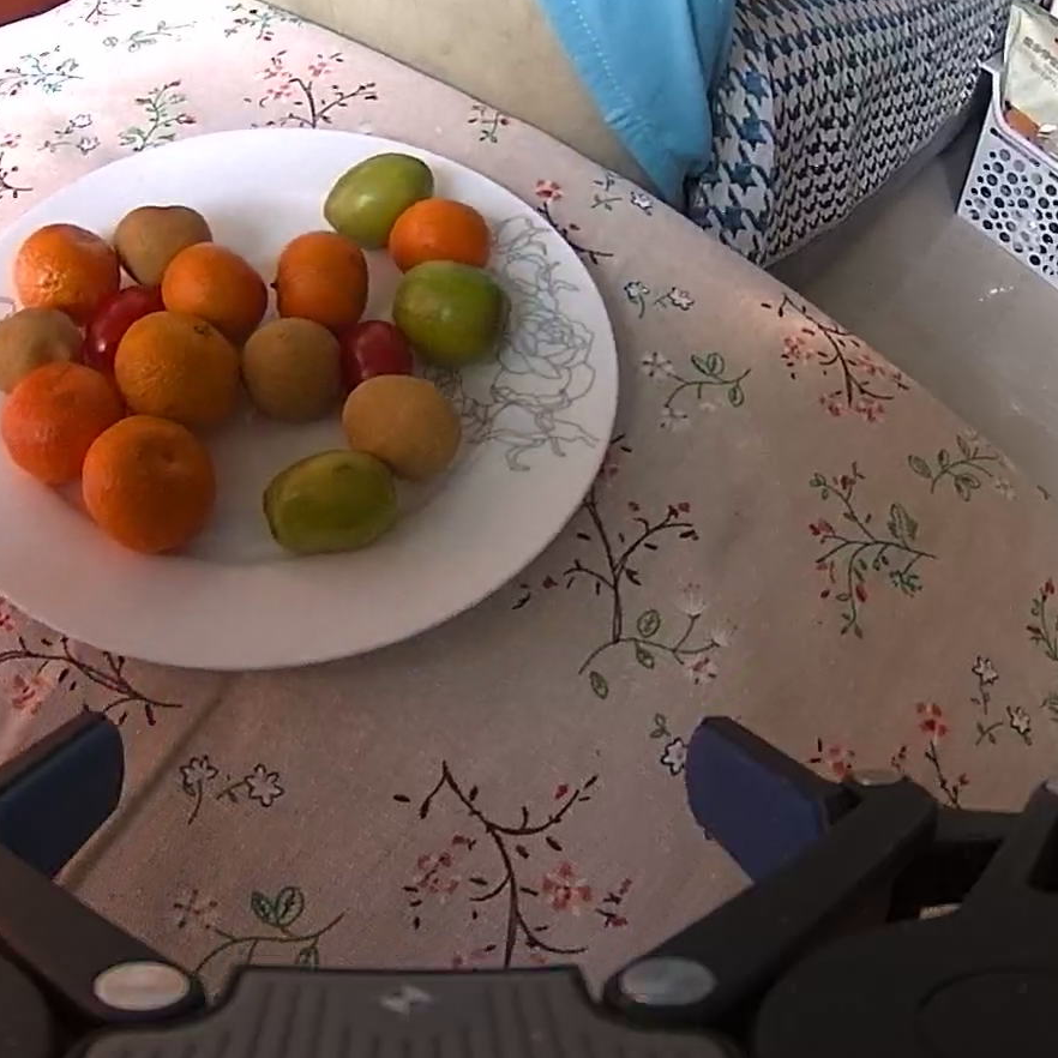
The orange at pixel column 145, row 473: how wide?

Around 3.3 cm across.

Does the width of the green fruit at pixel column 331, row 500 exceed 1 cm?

yes

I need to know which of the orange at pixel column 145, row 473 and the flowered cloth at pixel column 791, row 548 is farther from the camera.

Looks like the flowered cloth.

